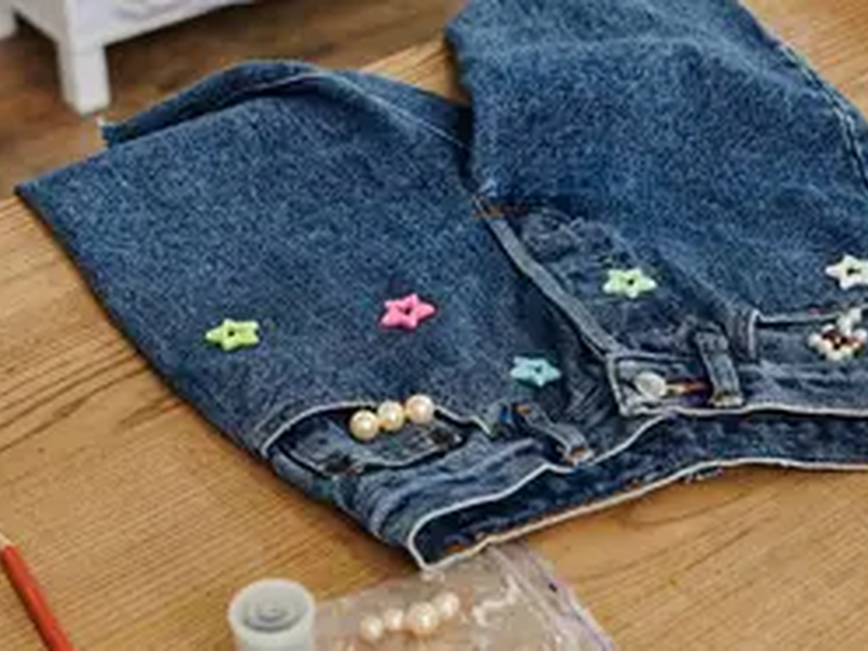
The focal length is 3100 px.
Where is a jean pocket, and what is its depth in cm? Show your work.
Location: (369, 453)
Edge pixels: (278, 449), (460, 442)
Size in the image = √((460 − 278)² + (449 − 442)²) = 182 px
True size ≈ 10.9 cm
Distance from the camera = focal length × true size / size in the image = 3100 × 10.9 / 182 = 185.7 cm
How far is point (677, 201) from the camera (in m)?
2.06
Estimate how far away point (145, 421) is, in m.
1.91
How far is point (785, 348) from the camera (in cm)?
193.9
